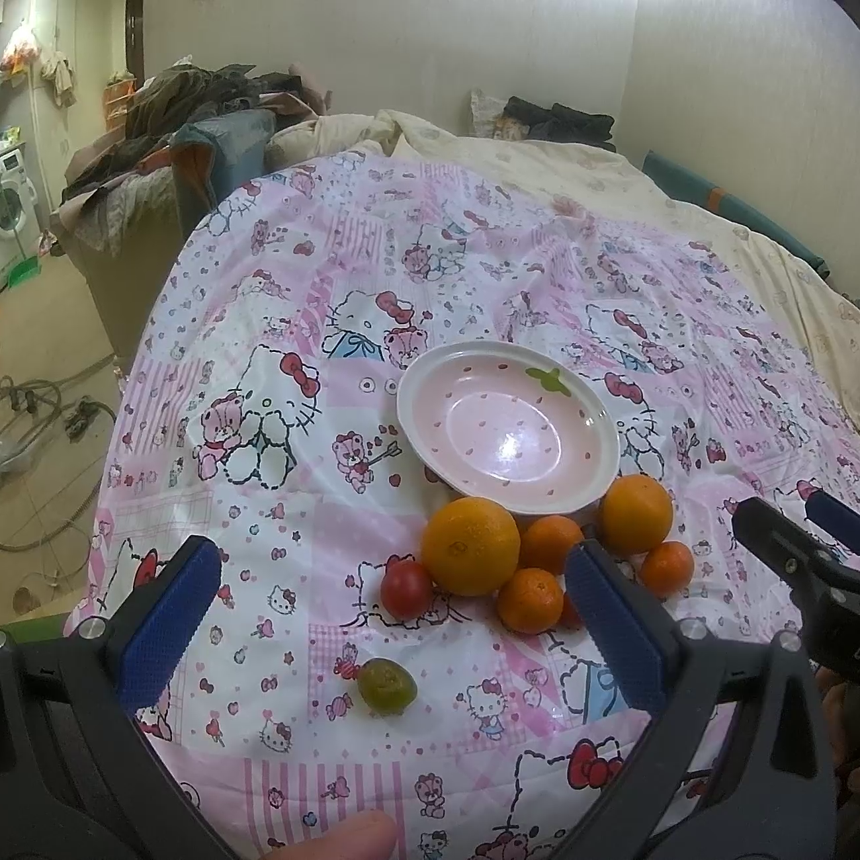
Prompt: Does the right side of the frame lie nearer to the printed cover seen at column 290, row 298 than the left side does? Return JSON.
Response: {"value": "no"}

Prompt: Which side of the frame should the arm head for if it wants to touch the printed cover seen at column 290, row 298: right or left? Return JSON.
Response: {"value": "left"}

